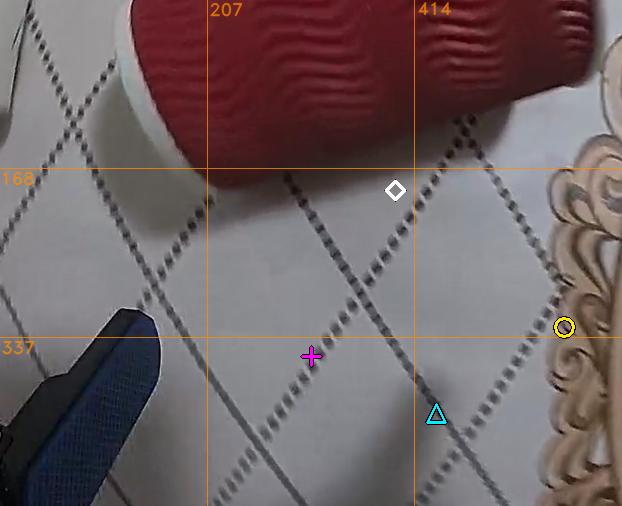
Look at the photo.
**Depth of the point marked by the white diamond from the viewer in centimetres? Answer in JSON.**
{"answer_cm": 18.1}

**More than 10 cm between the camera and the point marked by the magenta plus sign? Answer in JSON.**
{"answer": true}

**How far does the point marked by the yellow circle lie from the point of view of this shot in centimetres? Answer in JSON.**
{"answer_cm": 17.9}

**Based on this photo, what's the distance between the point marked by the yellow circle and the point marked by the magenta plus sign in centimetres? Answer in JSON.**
{"answer_cm": 8.5}

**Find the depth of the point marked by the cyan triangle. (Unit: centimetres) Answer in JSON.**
{"answer_cm": 18.2}

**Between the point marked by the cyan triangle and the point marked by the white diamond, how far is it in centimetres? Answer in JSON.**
{"answer_cm": 7.5}

